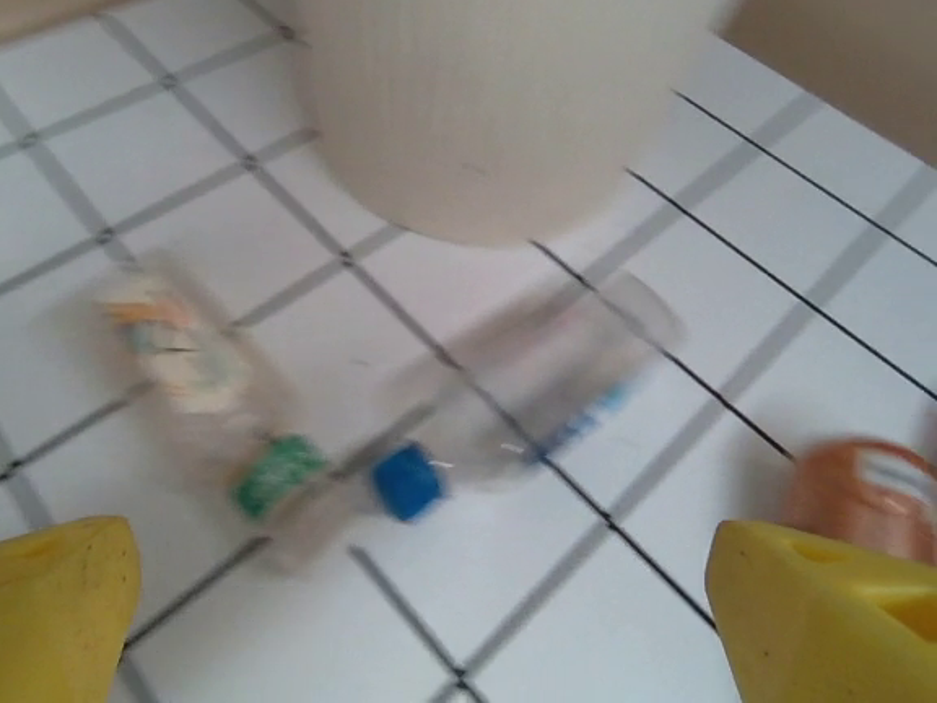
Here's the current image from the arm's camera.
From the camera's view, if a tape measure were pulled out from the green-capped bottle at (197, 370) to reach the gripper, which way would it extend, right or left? right
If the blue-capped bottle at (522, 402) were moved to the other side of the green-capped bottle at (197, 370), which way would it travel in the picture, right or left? left
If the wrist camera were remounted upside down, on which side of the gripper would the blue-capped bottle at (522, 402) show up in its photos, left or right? left
